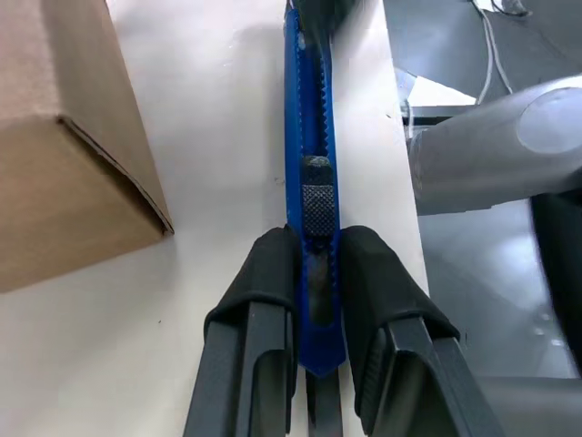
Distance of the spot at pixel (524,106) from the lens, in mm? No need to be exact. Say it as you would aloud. two hundred sixty-three millimetres
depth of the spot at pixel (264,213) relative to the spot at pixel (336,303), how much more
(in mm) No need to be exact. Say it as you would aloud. twenty-two millimetres
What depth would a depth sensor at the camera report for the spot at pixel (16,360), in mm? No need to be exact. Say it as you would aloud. one hundred two millimetres
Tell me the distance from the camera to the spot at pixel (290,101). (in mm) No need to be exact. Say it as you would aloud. one hundred twenty-one millimetres
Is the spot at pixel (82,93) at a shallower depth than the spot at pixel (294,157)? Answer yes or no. yes
